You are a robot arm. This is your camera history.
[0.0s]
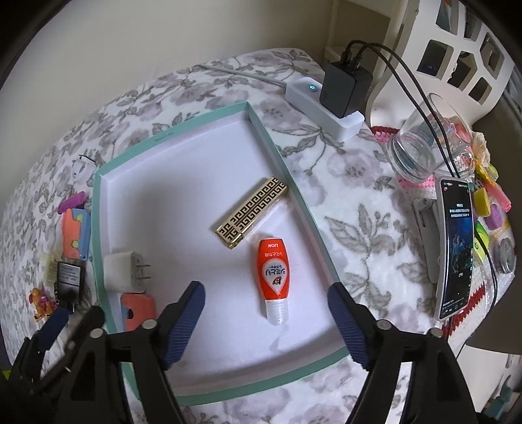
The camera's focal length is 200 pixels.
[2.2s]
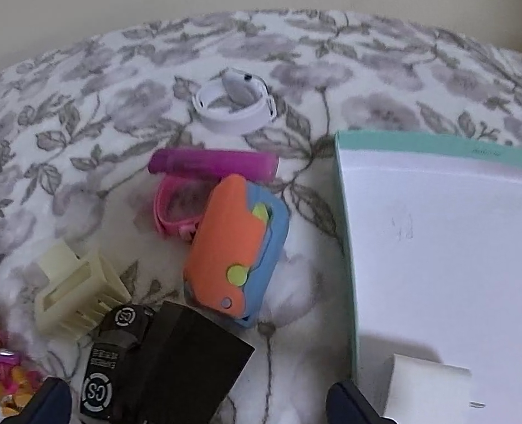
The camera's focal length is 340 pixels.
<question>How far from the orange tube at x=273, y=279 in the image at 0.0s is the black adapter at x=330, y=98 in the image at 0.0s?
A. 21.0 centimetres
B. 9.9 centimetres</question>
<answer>A</answer>
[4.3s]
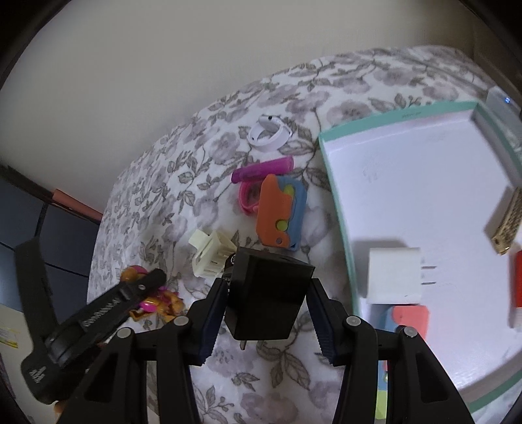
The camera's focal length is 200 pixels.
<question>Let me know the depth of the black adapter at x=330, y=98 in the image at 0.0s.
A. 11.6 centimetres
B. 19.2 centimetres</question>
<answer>B</answer>
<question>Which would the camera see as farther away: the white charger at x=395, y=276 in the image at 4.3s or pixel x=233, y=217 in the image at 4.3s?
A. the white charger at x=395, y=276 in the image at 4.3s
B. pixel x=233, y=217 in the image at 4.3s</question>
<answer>B</answer>
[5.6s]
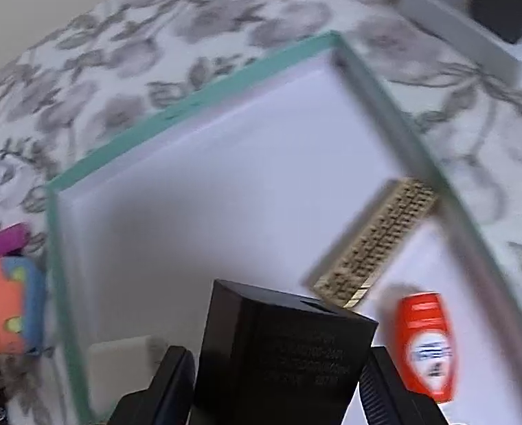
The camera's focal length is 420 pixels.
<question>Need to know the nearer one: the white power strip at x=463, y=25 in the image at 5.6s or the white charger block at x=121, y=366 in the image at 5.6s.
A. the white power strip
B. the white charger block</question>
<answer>B</answer>
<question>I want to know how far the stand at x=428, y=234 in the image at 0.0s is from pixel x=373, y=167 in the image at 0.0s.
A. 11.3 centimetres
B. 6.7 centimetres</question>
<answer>A</answer>
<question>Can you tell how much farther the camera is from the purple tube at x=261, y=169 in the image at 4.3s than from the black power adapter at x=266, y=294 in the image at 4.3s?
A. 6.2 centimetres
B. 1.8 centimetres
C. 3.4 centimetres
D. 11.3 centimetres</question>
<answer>D</answer>
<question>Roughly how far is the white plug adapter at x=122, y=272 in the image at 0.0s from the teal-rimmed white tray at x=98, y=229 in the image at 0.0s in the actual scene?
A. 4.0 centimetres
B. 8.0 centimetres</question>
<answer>B</answer>
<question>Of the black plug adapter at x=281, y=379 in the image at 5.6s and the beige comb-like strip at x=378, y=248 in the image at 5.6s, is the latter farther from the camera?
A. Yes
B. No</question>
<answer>A</answer>
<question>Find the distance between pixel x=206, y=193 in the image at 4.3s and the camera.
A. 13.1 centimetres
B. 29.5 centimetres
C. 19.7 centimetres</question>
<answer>B</answer>
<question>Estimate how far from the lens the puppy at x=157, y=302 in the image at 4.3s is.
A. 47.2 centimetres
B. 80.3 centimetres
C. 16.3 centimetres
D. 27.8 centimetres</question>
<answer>C</answer>
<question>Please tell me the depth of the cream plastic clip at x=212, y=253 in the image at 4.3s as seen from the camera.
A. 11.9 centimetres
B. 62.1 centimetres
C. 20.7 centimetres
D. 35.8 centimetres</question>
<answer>C</answer>
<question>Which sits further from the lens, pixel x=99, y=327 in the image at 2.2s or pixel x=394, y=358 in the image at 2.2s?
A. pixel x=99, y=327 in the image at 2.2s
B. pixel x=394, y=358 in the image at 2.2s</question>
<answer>A</answer>
